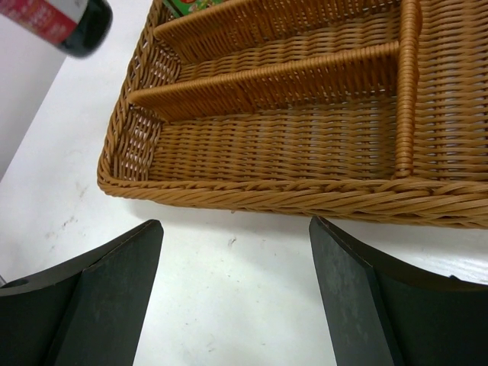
In the direction the fingers point, how far is the dark bottle @ (x=75, y=26) ahead of the jaws?
1: 0.261m 2: 0.183m
-> 2: 0.183m
The dark bottle @ (x=75, y=26): left or right of the hand?
1: right 2: left
-> 2: left
